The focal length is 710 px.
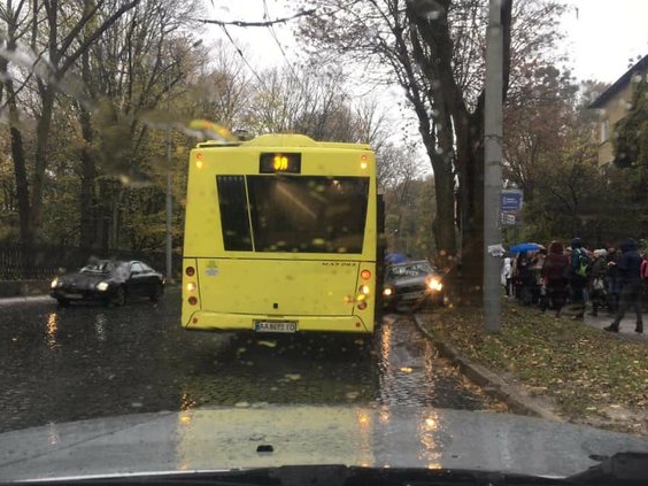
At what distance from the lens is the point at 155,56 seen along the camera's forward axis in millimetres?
27641

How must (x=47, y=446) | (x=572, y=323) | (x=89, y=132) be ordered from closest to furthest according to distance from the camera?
(x=47, y=446)
(x=572, y=323)
(x=89, y=132)

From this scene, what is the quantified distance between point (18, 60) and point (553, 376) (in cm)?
2375

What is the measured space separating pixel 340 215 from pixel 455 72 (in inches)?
561

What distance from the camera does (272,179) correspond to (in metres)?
9.70

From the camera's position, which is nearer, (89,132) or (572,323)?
(572,323)

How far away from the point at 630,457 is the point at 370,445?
96 cm

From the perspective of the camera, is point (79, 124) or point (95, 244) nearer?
point (79, 124)

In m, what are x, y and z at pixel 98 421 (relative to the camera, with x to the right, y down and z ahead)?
(-1.21, 0.96, 3.79)

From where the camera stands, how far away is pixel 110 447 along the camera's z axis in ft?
9.31

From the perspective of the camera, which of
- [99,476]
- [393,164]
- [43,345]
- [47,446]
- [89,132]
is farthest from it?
[393,164]

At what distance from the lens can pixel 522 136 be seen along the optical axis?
34.7 metres

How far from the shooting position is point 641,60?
32.0m

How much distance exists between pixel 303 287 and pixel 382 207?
1999 mm

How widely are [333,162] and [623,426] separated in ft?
17.0

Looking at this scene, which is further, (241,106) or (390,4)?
(241,106)

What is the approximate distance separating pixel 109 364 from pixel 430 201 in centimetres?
6087

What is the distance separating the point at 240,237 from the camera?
9.64 m

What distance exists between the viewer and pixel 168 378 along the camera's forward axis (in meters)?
8.56

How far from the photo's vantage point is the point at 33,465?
8.29 feet

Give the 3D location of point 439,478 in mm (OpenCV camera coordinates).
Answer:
(356, 727, 2169)

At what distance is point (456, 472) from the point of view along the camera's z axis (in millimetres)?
2219

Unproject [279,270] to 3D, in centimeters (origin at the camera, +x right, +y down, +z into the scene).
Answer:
(-60, 38, 963)
